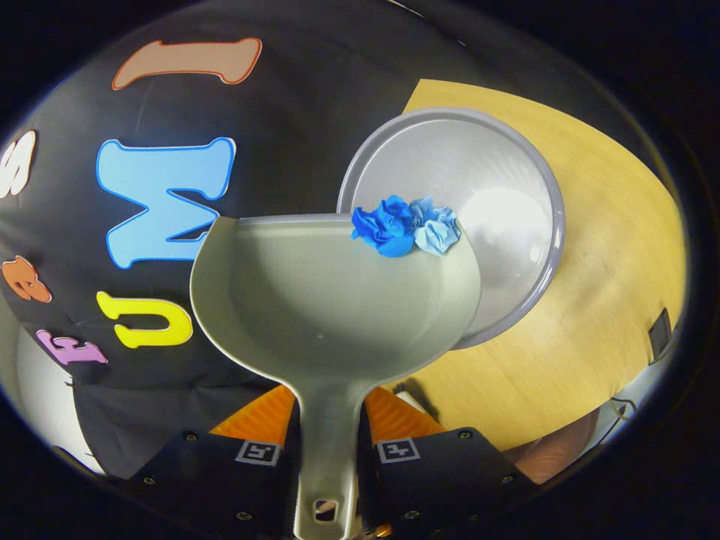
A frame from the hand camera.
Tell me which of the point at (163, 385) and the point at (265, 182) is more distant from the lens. the point at (163, 385)
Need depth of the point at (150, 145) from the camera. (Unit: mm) 235 millimetres
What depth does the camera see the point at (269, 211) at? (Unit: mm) 488 millimetres
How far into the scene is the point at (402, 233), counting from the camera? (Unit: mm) 165 millimetres
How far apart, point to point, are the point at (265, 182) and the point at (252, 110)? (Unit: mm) 178 millimetres
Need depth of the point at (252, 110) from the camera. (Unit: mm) 302 millimetres
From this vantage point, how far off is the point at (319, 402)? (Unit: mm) 101 millimetres
